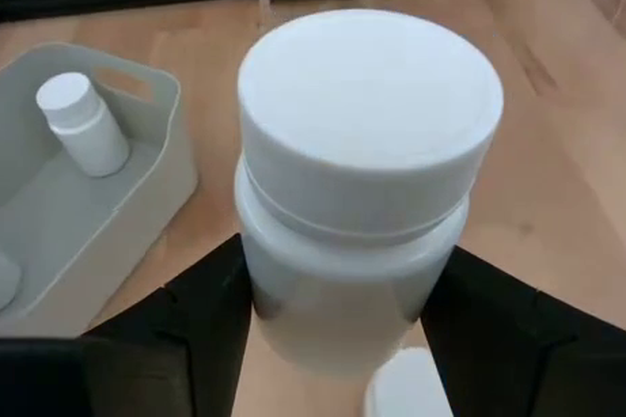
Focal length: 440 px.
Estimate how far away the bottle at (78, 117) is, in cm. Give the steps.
Real span ~ 7.6 cm
Endpoints: (53, 78), (113, 171)
Span in the image = sqrt((113 - 53)**2 + (171 - 78)**2) = 111 px
Distance = focal length * real span / span in the image = 440 * 7.6 / 111 = 30.1 cm
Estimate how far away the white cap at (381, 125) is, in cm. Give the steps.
Real span ~ 3.2 cm
Endpoints: (242, 125), (496, 125)
Span in the image = 496 - 242 = 254 px
Distance = focal length * real span / span in the image = 440 * 3.2 / 254 = 5.5 cm
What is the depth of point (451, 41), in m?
0.064
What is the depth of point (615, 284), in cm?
24.6
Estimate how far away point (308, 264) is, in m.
0.066
